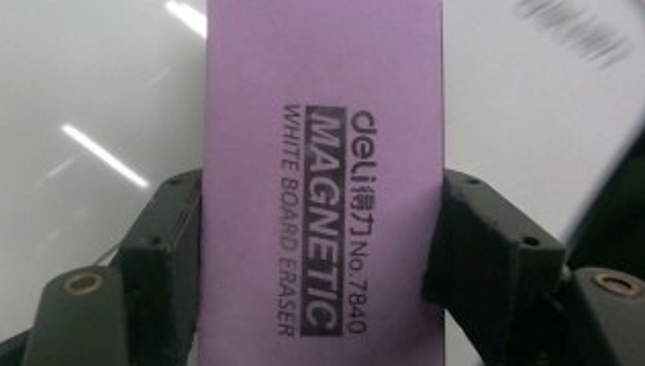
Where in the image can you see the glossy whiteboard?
(1, 138)

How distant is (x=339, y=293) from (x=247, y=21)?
55 millimetres

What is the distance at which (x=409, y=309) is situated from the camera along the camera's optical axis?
88 mm

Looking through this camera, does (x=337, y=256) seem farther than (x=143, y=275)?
Yes

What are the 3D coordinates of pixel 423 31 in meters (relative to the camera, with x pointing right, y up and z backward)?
(0.020, 0.030, -0.089)

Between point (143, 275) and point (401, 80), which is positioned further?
point (401, 80)

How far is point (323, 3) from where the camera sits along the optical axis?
0.087 meters

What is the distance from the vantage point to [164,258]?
6.3cm

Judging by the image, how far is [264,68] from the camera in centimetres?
8.4

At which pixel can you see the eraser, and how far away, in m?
(321, 187), 0.085 m

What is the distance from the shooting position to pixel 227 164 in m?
0.083

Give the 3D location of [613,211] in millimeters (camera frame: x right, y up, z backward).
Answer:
(1209, -119, -1976)

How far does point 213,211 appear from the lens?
83 mm

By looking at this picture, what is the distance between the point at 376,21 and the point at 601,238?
222.4 centimetres

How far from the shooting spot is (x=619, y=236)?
1.921m

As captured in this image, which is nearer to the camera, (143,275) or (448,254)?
(143,275)

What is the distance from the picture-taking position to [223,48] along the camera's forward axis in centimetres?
8.4
